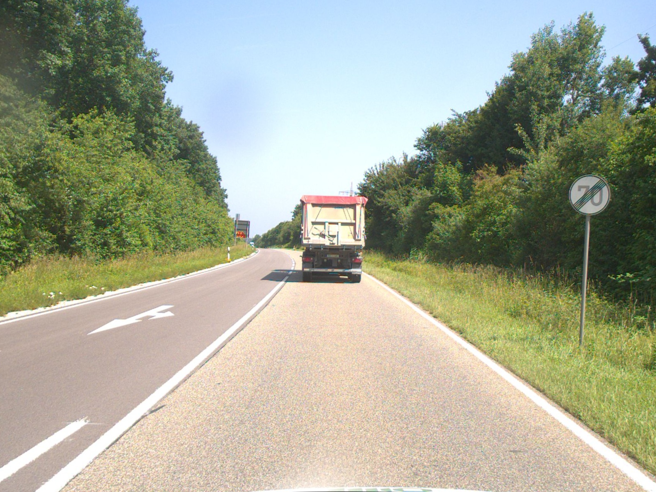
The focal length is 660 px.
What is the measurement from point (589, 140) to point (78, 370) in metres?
16.3

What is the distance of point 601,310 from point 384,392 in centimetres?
843

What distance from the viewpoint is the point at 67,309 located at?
1437 cm

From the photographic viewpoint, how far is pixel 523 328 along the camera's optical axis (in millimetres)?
12435

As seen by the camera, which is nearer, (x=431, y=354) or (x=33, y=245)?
(x=431, y=354)

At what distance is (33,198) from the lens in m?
24.0

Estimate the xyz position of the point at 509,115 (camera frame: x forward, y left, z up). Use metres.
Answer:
(47.68, -13.21, 9.02)

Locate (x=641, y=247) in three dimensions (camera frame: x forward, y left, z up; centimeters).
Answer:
(1496, -716, -2)

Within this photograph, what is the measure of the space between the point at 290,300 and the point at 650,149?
32.0 ft

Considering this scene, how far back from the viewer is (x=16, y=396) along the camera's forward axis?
21.3 feet

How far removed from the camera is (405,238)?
51.4 metres

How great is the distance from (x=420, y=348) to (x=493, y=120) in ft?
142

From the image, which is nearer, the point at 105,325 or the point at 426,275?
the point at 105,325

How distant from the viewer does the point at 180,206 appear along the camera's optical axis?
54422 millimetres

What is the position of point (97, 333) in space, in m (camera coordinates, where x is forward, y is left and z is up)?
(11.01, 3.79, -1.37)

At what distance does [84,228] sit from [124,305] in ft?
53.3

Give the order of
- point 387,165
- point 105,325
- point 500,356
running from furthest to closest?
1. point 387,165
2. point 105,325
3. point 500,356

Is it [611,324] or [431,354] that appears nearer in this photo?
[431,354]

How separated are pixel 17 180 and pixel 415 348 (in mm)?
18976

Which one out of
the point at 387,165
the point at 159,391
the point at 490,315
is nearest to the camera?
the point at 159,391

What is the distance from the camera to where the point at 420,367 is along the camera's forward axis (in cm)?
841

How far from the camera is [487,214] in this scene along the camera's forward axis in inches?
1242

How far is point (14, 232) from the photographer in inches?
879
